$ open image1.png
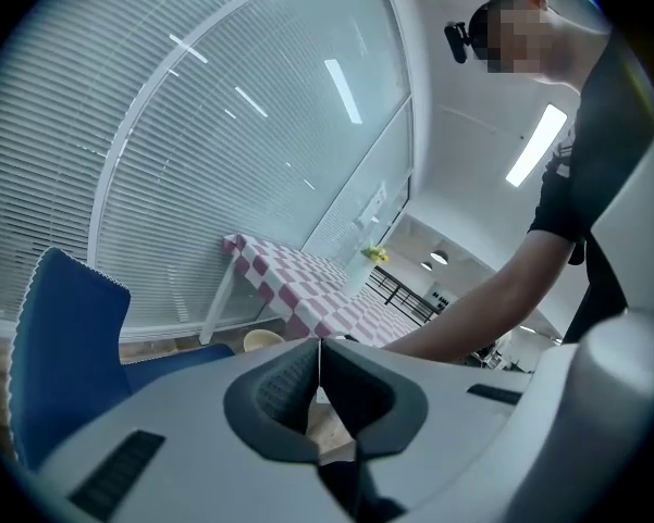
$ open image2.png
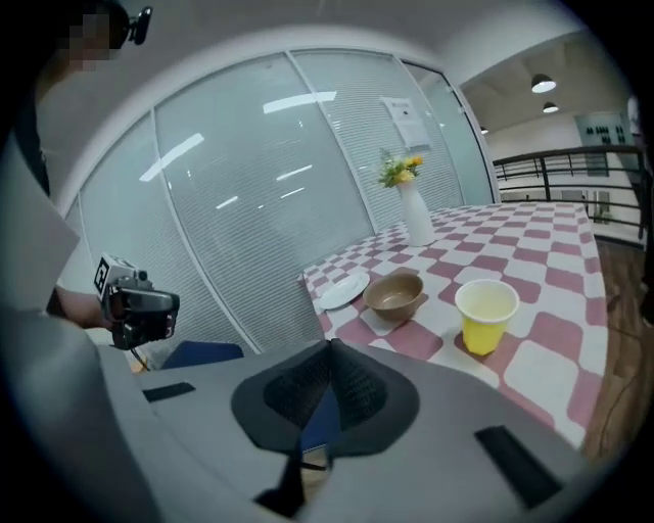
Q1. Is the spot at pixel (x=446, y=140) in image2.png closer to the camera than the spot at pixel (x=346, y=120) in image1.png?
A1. no

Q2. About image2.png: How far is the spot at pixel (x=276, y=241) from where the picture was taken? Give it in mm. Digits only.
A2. 902

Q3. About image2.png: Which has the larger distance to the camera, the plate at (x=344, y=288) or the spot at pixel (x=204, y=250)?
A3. spot at pixel (x=204, y=250)

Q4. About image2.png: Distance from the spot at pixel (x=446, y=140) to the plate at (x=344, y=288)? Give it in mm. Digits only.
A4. 1845

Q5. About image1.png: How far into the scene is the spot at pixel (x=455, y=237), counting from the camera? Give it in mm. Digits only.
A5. 2547

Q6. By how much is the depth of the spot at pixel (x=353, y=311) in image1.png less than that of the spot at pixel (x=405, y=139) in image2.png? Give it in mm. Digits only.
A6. 233

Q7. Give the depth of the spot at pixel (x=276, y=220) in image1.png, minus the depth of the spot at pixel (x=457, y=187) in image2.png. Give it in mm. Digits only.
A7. -314

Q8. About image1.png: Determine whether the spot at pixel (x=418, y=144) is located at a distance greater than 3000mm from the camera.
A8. no

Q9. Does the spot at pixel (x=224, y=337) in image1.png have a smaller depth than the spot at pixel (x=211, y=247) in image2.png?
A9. no

